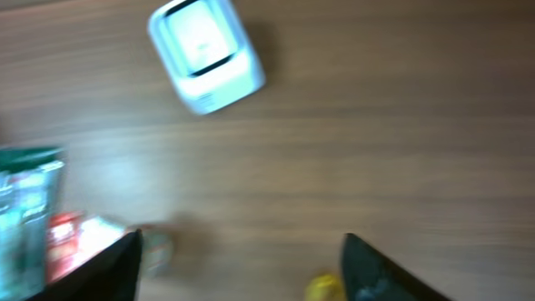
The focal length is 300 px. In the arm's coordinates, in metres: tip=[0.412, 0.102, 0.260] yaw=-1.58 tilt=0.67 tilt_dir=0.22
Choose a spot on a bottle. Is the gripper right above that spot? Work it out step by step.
Bottle: at (325, 289)
Where the gripper would land: (281, 216)
Offset right in the image ≈ 0.049 m
Offset up in the image ≈ -0.079 m
Image right, in the arm's axes = (cos(yaw), sin(yaw)) = (cos(-1.58), sin(-1.58)) = (-0.009, -1.000)
Image up, in the arm's axes = (-sin(yaw), cos(yaw)) = (1.000, -0.009)
Move = offset right * image right + offset up * image up = 0.049 * (-0.009, -1.000) + (-0.079) * (1.000, -0.009) = (-0.079, -0.048) m
Goal = tip + move = (0.412, 0.102) + (-0.079, -0.048) = (0.333, 0.054) m
Length of the move = sqrt((-0.079)^2 + (-0.048)^2) = 0.092 m
Lined up (within 0.02 m)? 0.092 >= 0.02, so no
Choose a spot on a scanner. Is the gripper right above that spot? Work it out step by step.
Scanner: at (206, 50)
Where the gripper would land: (281, 216)
Offset right in the image ≈ -0.080 m
Offset up in the image ≈ 0.188 m
Image right, in the arm's axes = (cos(yaw), sin(yaw)) = (cos(-1.58), sin(-1.58)) = (-0.009, -1.000)
Image up, in the arm's axes = (-sin(yaw), cos(yaw)) = (1.000, -0.009)
Move = offset right * image right + offset up * image up = -0.080 * (-0.009, -1.000) + 0.188 * (1.000, -0.009) = (0.189, 0.078) m
Goal = tip + move = (0.412, 0.102) + (0.189, 0.078) = (0.601, 0.180) m
Length of the move = sqrt(0.189^2 + 0.078^2) = 0.204 m
Lined up (within 0.02 m)? 0.204 >= 0.02, so no
